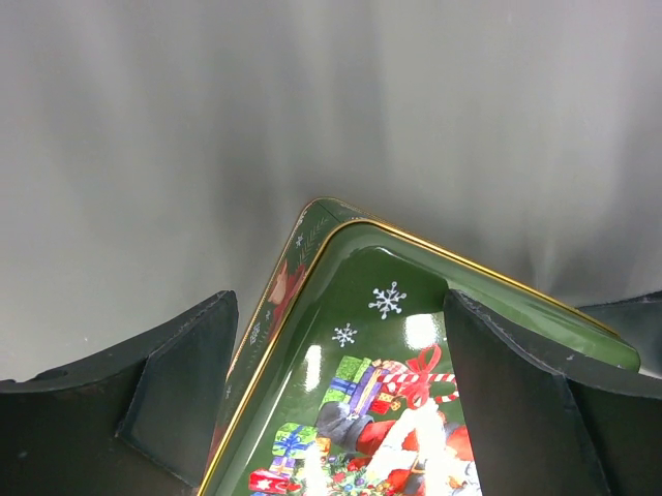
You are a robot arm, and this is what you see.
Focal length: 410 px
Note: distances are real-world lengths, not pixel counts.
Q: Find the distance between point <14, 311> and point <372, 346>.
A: Approx. 14.3 centimeters.
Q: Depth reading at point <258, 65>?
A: Approx. 15.5 centimeters.
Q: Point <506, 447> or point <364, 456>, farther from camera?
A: Point <364, 456>.
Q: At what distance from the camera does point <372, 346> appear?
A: Approx. 14.1 centimeters.
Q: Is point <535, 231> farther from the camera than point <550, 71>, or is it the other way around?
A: Point <535, 231>.
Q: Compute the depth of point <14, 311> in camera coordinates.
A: Approx. 16.0 centimeters.
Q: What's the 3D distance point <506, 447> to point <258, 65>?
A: Approx. 15.0 centimeters.
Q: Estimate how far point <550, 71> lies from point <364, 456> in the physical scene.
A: Approx. 19.3 centimeters.
